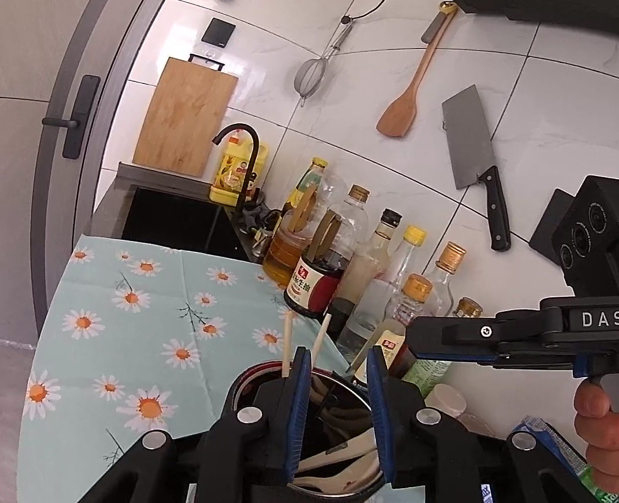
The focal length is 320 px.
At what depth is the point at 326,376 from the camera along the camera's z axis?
0.680 feet

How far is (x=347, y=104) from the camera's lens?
778 mm

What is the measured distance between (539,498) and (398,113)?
2.161 ft

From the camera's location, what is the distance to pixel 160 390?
30.6 centimetres

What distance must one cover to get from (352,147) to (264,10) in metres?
0.628

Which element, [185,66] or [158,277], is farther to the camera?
[185,66]

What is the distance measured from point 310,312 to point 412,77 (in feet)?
1.763

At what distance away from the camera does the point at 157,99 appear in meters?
0.830

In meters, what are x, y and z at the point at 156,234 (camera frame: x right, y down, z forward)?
(-0.503, -0.064, 0.955)

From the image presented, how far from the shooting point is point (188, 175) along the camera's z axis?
3.267 feet

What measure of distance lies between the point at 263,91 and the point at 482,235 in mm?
878

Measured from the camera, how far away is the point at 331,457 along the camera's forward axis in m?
0.178

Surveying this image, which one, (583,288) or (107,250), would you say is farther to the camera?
(107,250)

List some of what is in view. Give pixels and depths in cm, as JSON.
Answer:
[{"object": "wooden spatula", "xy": [402, 109], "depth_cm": 57.9}, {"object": "cleaver", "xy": [471, 145], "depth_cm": 42.7}]

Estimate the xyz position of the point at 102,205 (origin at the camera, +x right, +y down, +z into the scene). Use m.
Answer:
(-0.521, -0.125, 0.666)

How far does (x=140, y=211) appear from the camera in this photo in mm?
900

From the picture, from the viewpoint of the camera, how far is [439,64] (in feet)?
1.711

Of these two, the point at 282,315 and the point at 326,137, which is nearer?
the point at 282,315
